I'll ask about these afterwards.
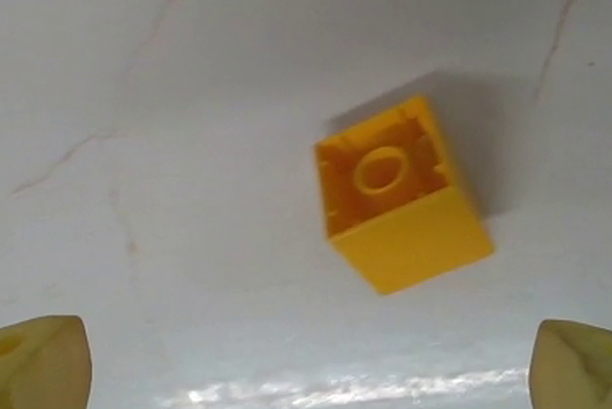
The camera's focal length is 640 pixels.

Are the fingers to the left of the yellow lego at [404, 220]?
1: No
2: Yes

2

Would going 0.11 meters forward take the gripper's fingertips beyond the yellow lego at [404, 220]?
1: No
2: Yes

2

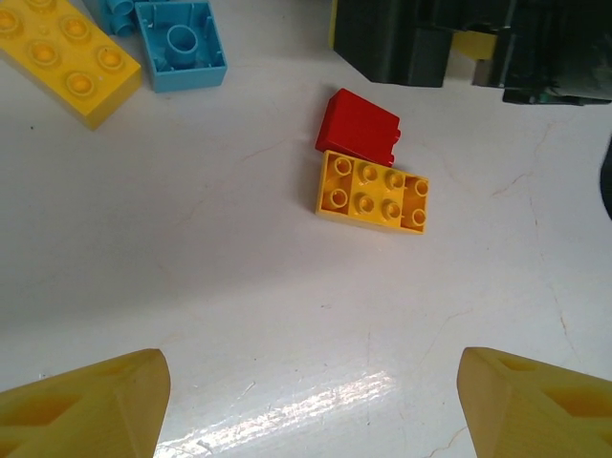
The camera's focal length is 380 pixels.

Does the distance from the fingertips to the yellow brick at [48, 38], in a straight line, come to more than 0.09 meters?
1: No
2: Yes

2

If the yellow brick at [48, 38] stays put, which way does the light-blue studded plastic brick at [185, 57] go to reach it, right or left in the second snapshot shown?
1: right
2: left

2

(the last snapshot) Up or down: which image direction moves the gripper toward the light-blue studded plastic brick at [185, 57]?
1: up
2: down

1

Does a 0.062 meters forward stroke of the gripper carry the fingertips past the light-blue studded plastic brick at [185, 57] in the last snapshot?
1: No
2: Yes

1

